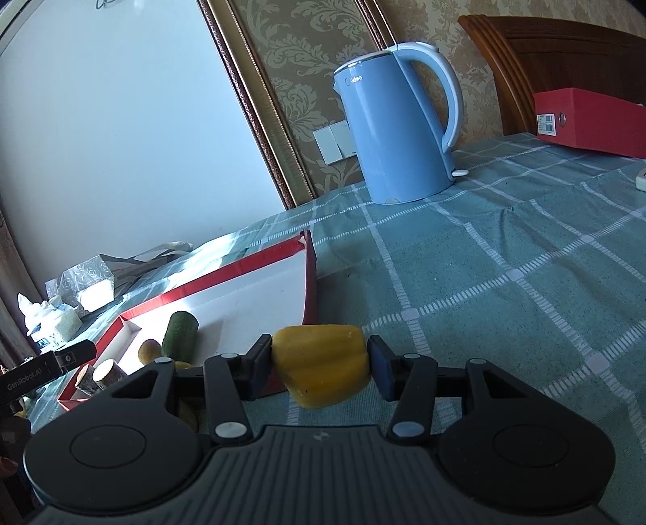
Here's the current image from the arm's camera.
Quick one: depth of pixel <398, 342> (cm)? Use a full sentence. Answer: Looking through the camera, pixel <398, 342> is about 19.2 centimetres away.
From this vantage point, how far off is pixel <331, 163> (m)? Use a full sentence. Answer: The estimated depth of pixel <331, 163> from the camera is 0.700 metres.
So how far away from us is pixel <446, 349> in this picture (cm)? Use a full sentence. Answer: The estimated depth of pixel <446, 349> from the camera is 17.0 centimetres.
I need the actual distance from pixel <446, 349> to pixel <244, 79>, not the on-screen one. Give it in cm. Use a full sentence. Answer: The vector from pixel <446, 349> to pixel <244, 79> has a length of 70.7 centimetres.
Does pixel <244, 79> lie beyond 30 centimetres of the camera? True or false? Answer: True.
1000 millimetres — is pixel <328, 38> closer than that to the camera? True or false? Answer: True.
